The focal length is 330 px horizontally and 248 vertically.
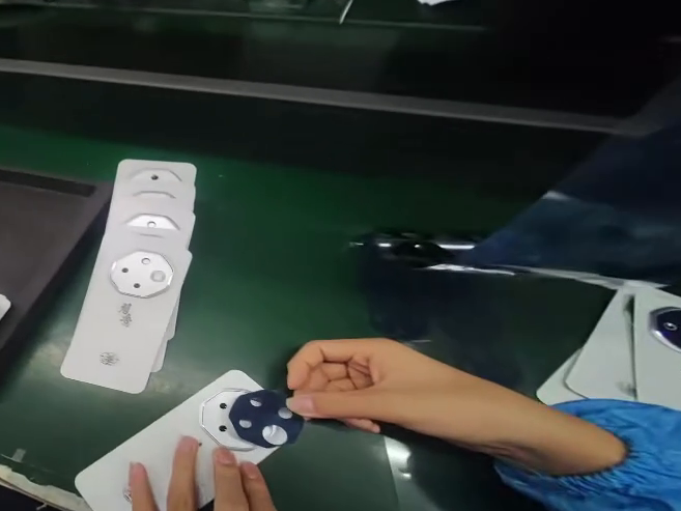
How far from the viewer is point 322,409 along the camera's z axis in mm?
232

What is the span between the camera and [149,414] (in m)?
0.209

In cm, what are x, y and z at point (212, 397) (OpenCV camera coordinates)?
(-8.3, 14.4, 23.8)

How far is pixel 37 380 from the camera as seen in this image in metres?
0.183

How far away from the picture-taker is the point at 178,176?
0.298m

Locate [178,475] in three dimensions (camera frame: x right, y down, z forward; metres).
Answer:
(-0.088, 0.194, 0.183)

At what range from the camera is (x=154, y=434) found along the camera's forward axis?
0.200 m

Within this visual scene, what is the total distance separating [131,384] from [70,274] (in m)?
0.146

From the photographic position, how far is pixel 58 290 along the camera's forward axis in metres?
0.227

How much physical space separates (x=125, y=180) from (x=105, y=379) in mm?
242

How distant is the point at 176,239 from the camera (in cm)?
26.9

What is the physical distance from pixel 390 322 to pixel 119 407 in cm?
25.6

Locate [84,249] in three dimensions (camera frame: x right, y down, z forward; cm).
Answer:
(-21.4, -1.7, 25.2)

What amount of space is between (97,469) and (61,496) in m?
0.035

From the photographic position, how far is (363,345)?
0.271m

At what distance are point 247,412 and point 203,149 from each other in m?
0.439

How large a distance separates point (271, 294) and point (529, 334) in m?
0.216

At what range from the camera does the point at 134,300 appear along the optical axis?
0.783 ft
